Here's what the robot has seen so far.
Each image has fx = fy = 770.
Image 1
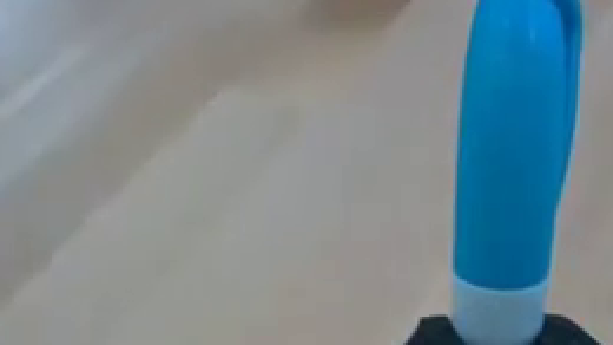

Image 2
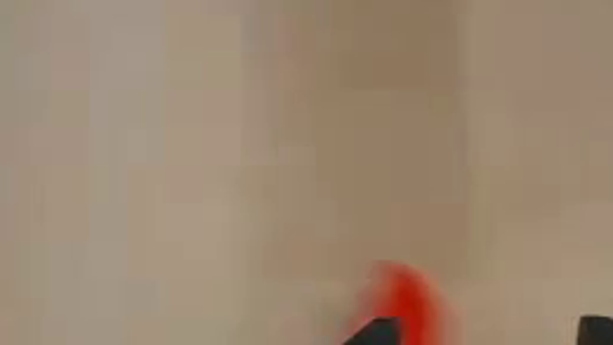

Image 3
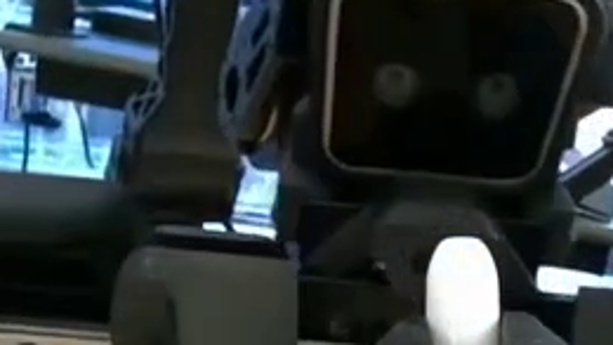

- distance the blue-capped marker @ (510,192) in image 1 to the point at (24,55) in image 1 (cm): 37
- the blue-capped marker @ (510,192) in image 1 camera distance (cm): 9
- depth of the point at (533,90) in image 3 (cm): 14
